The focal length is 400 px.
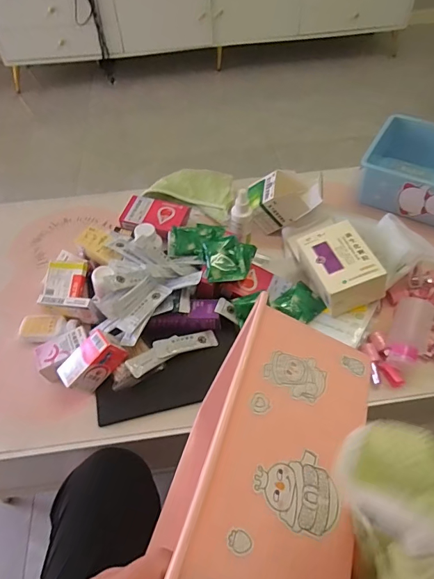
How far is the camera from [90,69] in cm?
215.7

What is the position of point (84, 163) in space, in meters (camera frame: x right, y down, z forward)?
(-0.551, -0.522, 1.684)

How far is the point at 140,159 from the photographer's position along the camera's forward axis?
5.746 ft

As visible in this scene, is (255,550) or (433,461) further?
(255,550)

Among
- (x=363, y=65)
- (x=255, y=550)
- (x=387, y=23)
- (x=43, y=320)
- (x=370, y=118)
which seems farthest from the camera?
(x=363, y=65)

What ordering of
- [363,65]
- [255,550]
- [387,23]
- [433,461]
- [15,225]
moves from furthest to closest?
[363,65] → [387,23] → [15,225] → [255,550] → [433,461]

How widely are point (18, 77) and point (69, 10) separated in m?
0.476

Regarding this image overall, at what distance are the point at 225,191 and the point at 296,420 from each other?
72.3 cm

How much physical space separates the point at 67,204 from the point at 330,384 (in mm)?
838

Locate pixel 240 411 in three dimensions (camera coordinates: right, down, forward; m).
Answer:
(0.016, 0.084, 0.278)

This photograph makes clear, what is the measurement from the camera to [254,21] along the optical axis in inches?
79.86

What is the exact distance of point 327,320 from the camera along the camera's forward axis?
71.7 centimetres

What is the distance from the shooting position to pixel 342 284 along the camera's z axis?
672 millimetres

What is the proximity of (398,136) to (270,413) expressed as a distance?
3.048 ft

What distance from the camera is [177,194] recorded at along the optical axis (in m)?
0.918

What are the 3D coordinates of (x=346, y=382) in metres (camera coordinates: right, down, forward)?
(0.100, 0.072, 0.315)

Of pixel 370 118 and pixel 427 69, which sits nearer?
pixel 370 118

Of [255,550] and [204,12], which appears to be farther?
[204,12]

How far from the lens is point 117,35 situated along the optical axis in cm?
195.9

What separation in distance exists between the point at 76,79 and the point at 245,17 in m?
0.928

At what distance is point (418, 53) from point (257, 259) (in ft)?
7.418

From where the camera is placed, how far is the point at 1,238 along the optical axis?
0.895m

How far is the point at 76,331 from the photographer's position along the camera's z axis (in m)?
0.675
